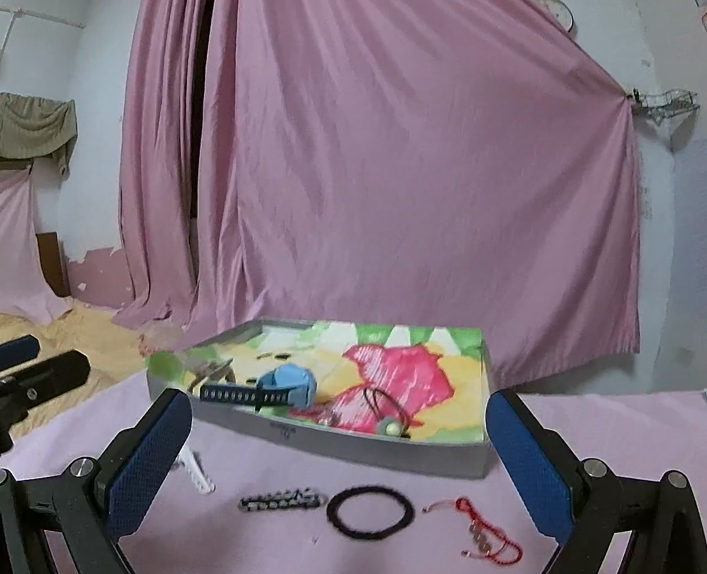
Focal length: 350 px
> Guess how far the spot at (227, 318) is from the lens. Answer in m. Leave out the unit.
1.016
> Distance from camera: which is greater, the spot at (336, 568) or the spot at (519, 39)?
spot at (519, 39)
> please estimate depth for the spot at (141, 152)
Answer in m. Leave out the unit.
1.481
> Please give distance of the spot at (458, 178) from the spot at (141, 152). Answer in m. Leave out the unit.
1.533
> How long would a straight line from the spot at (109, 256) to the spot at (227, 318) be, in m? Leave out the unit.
1.340
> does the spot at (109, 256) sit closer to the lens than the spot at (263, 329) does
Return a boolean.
False
